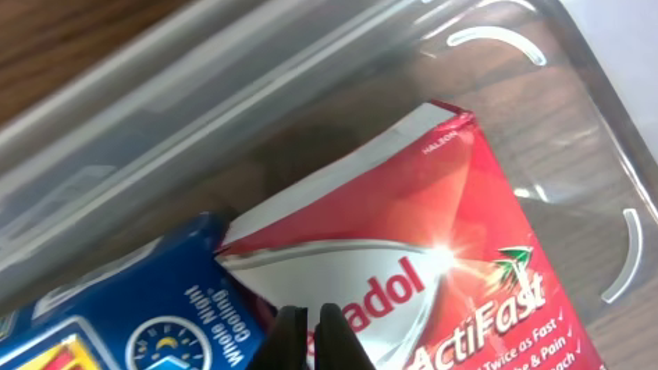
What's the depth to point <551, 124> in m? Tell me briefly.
Close to 0.144 m.
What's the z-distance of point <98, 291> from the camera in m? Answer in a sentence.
I'd say 0.102 m.
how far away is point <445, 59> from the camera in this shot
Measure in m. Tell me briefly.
Roughly 0.139 m from the viewpoint.
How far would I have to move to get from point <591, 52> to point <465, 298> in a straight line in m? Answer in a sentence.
It comes to 0.092 m.
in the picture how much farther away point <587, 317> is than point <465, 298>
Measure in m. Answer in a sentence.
Point <587, 317> sits 0.048 m further back.
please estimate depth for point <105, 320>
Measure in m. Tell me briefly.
0.102 m or so.
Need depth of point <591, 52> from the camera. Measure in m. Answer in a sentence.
It's roughly 0.142 m from the lens.
